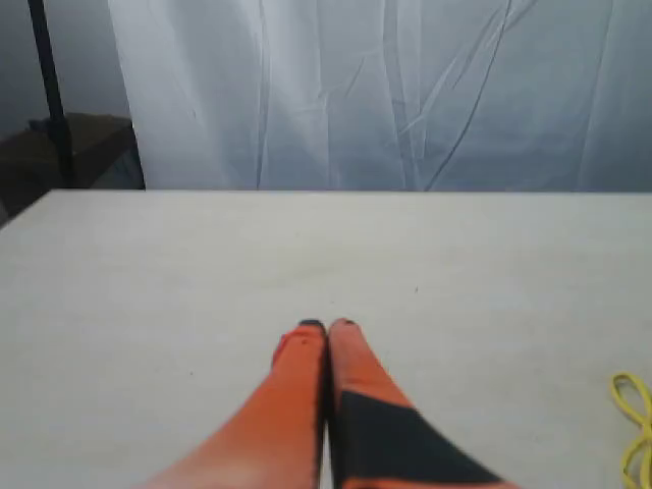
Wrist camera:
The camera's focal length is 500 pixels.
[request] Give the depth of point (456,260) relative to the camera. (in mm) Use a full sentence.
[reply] The distance from the camera to point (456,260) comes out to 535 mm.
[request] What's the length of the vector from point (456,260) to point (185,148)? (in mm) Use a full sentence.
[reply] The distance from point (456,260) to point (185,148) is 479 mm.
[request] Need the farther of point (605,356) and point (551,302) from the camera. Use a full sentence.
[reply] As for point (605,356) and point (551,302), the farther away is point (551,302).
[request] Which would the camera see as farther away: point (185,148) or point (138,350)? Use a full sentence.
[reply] Given point (185,148) and point (138,350), the farther one from the lens is point (185,148).
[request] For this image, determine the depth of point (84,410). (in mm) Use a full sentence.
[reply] Relative to the camera, point (84,410) sits at a depth of 365 mm.
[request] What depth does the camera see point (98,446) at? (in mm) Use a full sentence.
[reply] In camera coordinates, point (98,446) has a depth of 336 mm.
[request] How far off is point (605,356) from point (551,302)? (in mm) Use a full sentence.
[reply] A straight line from point (551,302) to point (605,356) would be 74 mm long.
